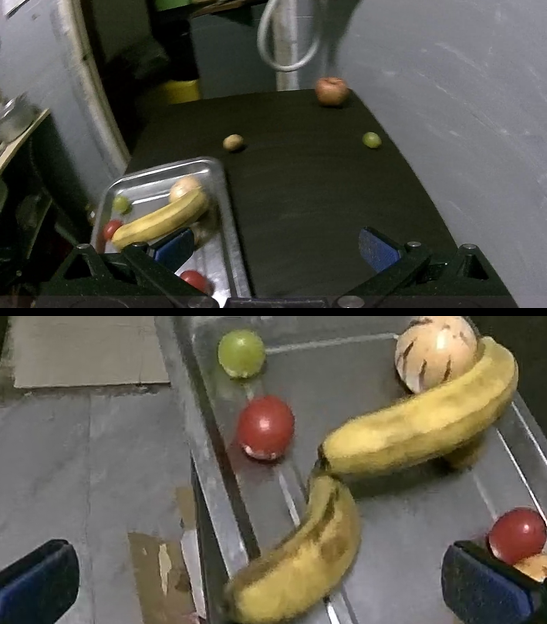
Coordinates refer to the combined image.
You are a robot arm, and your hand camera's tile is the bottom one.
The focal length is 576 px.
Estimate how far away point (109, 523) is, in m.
1.05
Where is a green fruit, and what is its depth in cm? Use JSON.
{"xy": [242, 353], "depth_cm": 31.8}
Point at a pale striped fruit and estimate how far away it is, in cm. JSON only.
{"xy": [433, 356], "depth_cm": 31.5}
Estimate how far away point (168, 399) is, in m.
1.25
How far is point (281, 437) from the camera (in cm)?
28.6
